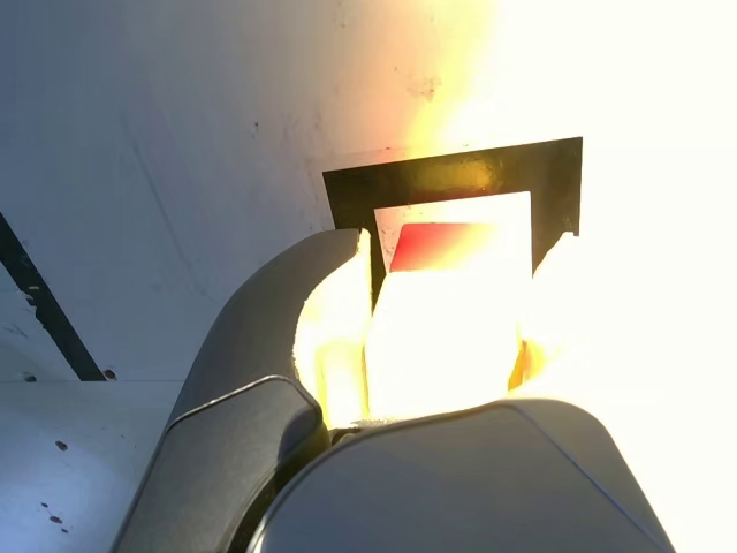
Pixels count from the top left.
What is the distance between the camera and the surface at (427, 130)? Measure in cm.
16.5 centimeters

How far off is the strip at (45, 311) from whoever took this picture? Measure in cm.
25.4 centimeters

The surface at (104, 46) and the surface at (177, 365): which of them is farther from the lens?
the surface at (177, 365)

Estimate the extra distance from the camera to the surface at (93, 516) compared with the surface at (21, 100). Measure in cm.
18.1 centimeters

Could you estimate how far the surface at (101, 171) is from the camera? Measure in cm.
20.0 centimeters

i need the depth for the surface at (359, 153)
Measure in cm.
17.4 centimeters

